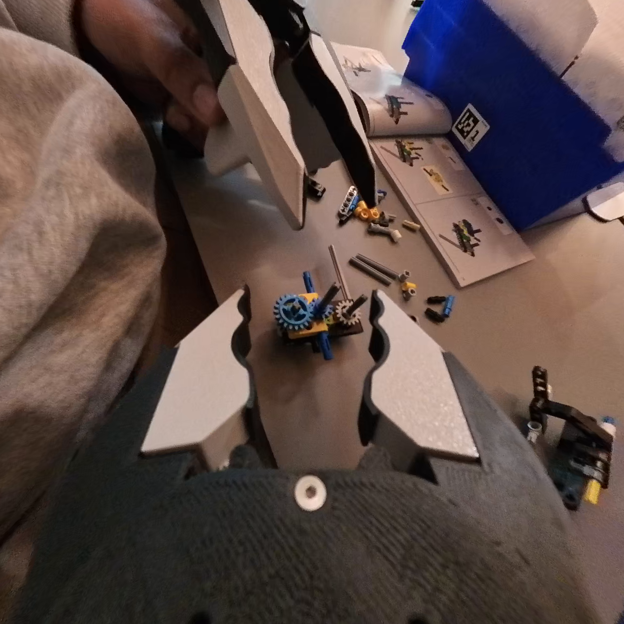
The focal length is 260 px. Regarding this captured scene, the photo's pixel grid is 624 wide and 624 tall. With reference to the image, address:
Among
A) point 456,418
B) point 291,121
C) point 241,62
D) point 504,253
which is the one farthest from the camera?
point 504,253

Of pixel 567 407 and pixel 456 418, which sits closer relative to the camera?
pixel 456 418

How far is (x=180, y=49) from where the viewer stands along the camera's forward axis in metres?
0.127

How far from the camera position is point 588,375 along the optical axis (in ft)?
0.795

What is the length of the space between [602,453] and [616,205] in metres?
0.437

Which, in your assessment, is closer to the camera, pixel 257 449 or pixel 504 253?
pixel 257 449

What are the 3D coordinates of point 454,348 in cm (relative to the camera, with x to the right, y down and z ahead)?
(11.5, 3.0, 21.1)

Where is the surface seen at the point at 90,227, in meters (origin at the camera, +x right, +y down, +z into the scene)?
(-0.089, -0.034, 0.106)

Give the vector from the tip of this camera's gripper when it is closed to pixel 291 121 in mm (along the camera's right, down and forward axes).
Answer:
(-14, -113, 22)

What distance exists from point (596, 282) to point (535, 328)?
0.149 m

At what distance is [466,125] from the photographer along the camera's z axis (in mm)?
307

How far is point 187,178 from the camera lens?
0.201 meters

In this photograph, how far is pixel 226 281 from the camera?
0.178 m

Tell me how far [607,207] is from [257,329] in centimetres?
55.5

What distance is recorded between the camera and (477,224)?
11.04 inches

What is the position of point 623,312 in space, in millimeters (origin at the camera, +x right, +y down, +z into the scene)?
(357, 1, 300)

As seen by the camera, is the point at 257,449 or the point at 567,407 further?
the point at 567,407

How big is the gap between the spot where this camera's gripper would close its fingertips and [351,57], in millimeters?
377

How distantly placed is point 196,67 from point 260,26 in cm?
3.5

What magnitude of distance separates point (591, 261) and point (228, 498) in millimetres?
465

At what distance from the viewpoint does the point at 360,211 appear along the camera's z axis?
0.766 ft

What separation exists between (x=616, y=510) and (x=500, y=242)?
0.239 metres

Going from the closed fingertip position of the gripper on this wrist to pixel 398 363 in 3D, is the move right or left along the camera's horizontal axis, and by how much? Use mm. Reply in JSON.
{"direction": "right", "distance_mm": 28}

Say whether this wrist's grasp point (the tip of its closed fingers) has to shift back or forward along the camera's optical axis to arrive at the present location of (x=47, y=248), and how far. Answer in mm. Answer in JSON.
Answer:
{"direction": "back", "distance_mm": 56}

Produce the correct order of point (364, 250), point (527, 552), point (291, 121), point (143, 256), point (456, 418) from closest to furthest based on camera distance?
point (527, 552), point (456, 418), point (143, 256), point (291, 121), point (364, 250)

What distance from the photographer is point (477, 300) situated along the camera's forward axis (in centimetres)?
24.1

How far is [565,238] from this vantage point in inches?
12.96
